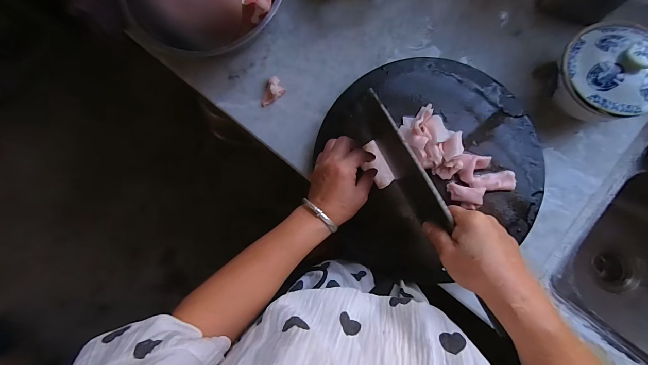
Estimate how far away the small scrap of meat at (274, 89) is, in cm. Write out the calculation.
Opposite edges: (261, 106), (284, 87)
Physical size ~ 5.0 cm
Size in the image = sqrt((284 - 261)**2 + (106 - 87)**2) = 30 px
Focal length ~ 300 px
Depth = focal length * physical size / size in the image = 300 * 5.0 / 30 = 50.0 cm
